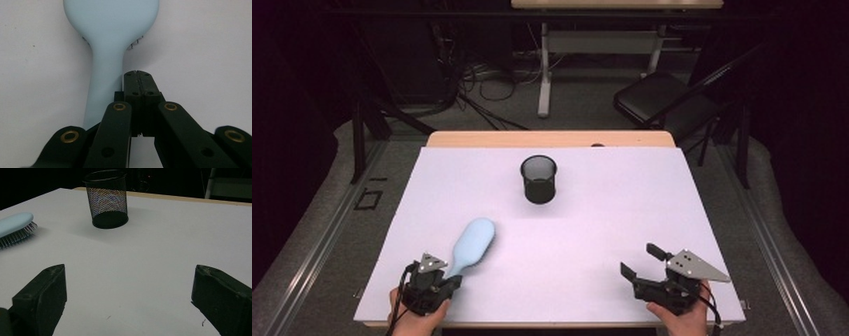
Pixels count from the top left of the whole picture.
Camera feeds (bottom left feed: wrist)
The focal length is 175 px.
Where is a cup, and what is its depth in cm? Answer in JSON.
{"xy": [106, 198], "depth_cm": 33.2}
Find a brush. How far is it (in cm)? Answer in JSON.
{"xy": [5, 228], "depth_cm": 33.8}
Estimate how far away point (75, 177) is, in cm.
148.7
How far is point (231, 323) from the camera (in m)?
0.07
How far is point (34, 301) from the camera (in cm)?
6.1
